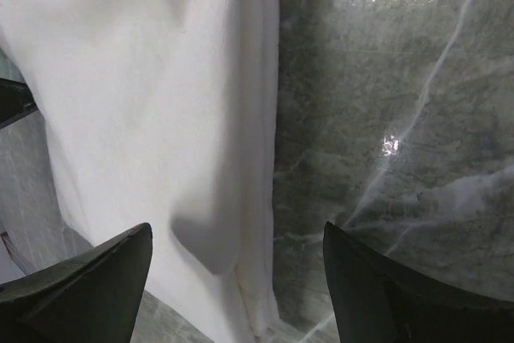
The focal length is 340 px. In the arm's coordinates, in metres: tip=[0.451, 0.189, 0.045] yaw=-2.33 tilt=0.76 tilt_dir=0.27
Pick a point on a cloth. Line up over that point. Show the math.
Cloth: at (151, 80)
Where the gripper would land: (236, 231)
Gap right in the picture ≈ -0.037 m
Gap up in the picture ≈ 0.062 m
Picture right, in the arm's axes = (cos(yaw), sin(yaw)) = (cos(-2.33), sin(-2.33)) = (-0.688, -0.725)
Picture up, in the arm's axes = (-sin(yaw), cos(yaw)) = (0.725, -0.688)
Move = gap right * picture right + gap up * picture up = -0.037 * (-0.688, -0.725) + 0.062 * (0.725, -0.688) = (0.070, -0.016) m
Target = tip + move = (0.451, 0.189) + (0.070, -0.016) = (0.521, 0.173) m
Distance to move = sqrt(0.070^2 + (-0.016)^2) = 0.072 m
Already lined up (within 0.02 m)? 0.072 >= 0.02, so no
